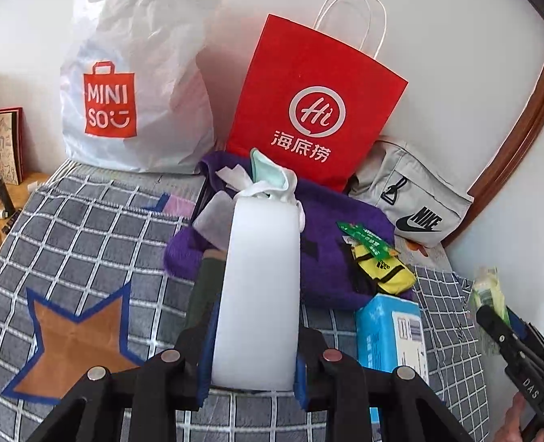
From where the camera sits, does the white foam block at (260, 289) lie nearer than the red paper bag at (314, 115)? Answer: yes
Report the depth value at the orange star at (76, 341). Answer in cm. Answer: 16.1 cm
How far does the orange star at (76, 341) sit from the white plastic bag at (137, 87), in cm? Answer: 27.4 cm
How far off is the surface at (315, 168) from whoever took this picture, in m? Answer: 0.412 m
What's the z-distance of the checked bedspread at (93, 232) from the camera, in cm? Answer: 24.5 cm
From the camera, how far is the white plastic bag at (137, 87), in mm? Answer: 217 mm
